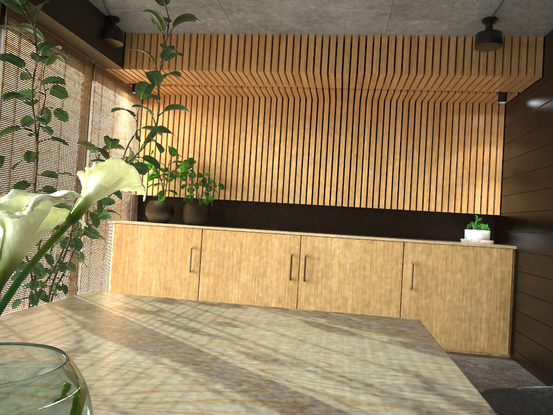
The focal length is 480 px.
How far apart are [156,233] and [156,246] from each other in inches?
6.7

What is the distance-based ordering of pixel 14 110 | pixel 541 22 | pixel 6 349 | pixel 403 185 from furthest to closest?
1. pixel 403 185
2. pixel 541 22
3. pixel 14 110
4. pixel 6 349

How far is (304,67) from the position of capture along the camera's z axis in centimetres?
534

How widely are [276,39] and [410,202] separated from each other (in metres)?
2.69

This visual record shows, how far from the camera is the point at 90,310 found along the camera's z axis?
2.20 m

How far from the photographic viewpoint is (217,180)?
6.60 metres

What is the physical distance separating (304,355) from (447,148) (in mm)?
5167

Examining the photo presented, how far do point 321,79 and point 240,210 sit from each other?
7.11ft

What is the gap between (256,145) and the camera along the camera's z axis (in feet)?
21.7

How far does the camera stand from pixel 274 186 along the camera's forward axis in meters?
6.49

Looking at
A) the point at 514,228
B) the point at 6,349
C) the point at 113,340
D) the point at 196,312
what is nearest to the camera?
the point at 6,349

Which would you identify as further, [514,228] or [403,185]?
[403,185]

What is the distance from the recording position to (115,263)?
6113mm

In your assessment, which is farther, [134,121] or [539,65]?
[134,121]

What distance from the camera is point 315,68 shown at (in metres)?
5.33

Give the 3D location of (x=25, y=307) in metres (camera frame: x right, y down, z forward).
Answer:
(-2.36, 0.94, 4.50)

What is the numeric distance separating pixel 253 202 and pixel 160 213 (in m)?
1.29

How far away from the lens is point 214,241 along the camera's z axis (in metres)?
5.96

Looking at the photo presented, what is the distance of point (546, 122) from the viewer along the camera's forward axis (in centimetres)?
484

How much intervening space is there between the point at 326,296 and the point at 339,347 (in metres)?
3.98

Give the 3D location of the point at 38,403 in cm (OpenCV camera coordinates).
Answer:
(-30, 25, 61)

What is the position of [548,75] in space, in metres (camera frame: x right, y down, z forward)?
(2.76, -1.34, 4.87)

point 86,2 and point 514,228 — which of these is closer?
point 86,2
